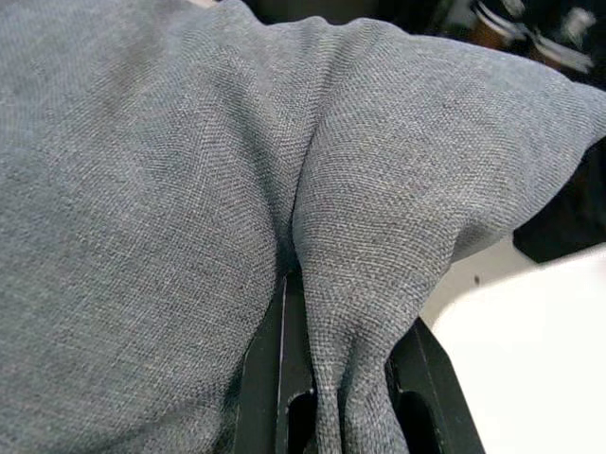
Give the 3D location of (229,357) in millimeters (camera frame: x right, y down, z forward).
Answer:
(-16, 29, 82)

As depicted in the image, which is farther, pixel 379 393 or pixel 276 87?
pixel 276 87

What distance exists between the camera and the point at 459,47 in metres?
0.104

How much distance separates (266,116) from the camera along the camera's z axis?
0.320 ft

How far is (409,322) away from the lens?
0.220 ft

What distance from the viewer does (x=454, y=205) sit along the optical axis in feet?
0.244

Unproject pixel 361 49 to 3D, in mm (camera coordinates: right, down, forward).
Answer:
(16, -47, 105)

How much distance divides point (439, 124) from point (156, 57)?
3.13 inches

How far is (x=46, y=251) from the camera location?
2.90 inches

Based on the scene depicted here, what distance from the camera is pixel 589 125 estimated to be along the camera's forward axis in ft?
0.342

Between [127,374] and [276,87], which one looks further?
[276,87]

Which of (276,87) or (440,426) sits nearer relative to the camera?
(440,426)

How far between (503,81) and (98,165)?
100mm

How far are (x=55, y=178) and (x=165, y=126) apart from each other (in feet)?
0.088

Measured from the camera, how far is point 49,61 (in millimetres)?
100

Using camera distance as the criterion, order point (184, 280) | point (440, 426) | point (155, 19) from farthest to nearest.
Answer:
point (155, 19) > point (184, 280) > point (440, 426)

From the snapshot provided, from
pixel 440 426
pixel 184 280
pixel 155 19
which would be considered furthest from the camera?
pixel 155 19

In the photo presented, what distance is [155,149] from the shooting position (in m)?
0.089

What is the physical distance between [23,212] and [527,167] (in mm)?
108

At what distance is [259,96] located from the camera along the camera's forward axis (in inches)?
3.93

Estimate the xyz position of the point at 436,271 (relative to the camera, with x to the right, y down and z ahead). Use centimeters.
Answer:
(2.5, 0.9, 7.1)

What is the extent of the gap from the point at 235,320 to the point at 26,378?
3.9 centimetres
